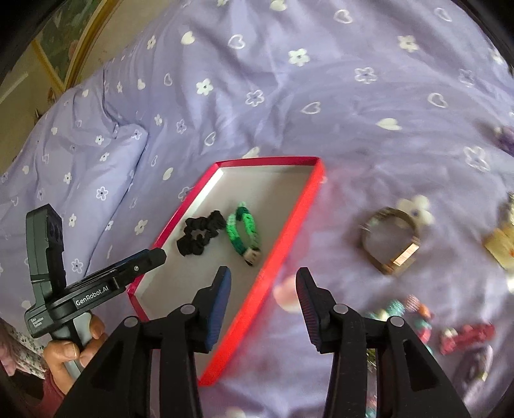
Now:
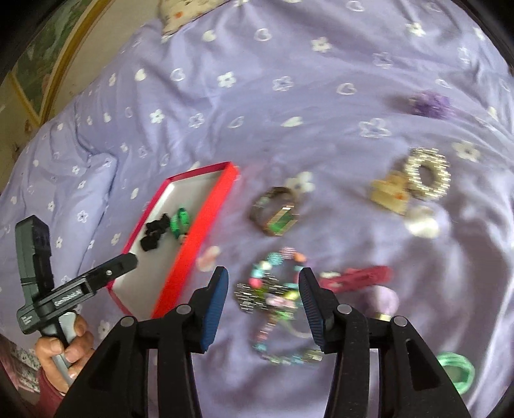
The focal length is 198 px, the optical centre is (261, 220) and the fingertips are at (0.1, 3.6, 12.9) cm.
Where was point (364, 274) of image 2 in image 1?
[476, 333]
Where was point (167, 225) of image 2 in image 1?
[218, 227]
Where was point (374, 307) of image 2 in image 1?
[481, 367]
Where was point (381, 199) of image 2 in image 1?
[493, 250]
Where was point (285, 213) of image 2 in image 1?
[415, 250]
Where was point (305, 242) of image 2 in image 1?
[427, 290]
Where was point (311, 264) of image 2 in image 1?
[435, 320]
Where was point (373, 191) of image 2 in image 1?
[490, 239]
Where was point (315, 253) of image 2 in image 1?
[437, 306]
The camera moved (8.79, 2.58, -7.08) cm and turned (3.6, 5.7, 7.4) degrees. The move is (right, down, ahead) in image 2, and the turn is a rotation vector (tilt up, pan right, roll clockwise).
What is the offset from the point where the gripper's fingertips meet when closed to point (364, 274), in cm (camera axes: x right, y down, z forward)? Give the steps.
In image 1: (476, 333)
Lens distortion: too large to triangulate
Depth ~ 13.9 cm
Right of the camera ~ 8.3 cm
Down from the camera ~ 4.3 cm
From the fingertips = (right, down, depth) - fingertips = (8.3, 4.3, 13.9) - (0.1, 3.6, 12.9) = (8.2, 0.7, 1.0) cm
Between the fingers? no
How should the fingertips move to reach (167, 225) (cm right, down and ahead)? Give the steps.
In image 1: (218, 227)
Lens distortion: too large to triangulate
Depth ~ 32.0 cm
Right of the camera ~ -16.4 cm
Down from the camera ~ 0.9 cm
From the fingertips = (right, down, depth) - fingertips = (-16.4, 0.9, 32.0) - (0.1, 3.6, 12.9) = (-16.5, -2.7, 19.1) cm
Between the fingers? no
